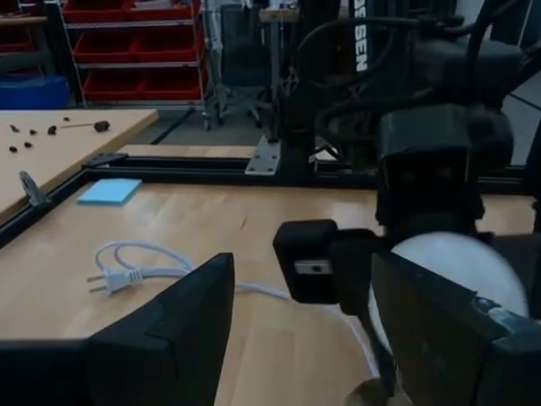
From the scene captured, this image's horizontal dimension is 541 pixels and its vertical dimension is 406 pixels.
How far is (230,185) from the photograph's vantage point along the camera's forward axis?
0.595 meters

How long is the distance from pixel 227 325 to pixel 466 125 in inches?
6.41

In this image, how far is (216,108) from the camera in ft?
11.594

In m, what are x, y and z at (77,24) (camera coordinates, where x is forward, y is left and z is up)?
(3.128, 1.661, 1.535)

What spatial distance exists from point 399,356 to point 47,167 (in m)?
0.746

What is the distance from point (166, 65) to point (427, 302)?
3.482 meters

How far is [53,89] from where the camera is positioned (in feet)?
9.456

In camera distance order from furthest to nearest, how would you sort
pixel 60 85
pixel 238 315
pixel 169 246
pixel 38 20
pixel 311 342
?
pixel 38 20 > pixel 60 85 > pixel 169 246 > pixel 238 315 > pixel 311 342

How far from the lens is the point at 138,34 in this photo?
10.511ft

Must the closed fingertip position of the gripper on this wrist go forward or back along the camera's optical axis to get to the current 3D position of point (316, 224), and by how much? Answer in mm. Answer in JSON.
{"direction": "forward", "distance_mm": 122}

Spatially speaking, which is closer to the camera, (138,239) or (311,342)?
(311,342)

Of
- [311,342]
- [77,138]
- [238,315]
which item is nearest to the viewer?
[311,342]

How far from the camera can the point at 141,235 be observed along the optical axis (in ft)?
1.561

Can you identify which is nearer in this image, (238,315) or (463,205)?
(463,205)

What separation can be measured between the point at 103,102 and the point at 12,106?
756 mm

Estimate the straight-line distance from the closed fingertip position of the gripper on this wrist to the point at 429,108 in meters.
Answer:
0.137

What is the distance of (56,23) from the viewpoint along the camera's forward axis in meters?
3.185

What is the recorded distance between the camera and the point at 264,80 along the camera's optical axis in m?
3.429

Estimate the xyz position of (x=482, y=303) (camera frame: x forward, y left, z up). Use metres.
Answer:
(0.072, -0.042, -0.020)

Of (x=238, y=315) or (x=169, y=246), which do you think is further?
(x=169, y=246)

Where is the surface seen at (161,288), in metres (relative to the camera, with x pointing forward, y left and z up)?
(0.388, 0.116, -0.091)

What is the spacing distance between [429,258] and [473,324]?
3.22 inches

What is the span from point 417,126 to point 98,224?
44.6 cm

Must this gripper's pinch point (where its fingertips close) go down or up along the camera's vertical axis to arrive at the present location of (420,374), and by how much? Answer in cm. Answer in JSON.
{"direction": "down", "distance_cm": 1.9}

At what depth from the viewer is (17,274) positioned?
41.3 centimetres

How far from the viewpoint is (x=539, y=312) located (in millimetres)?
179

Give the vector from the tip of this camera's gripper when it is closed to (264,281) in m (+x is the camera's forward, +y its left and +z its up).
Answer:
(0.282, 0.018, -0.064)
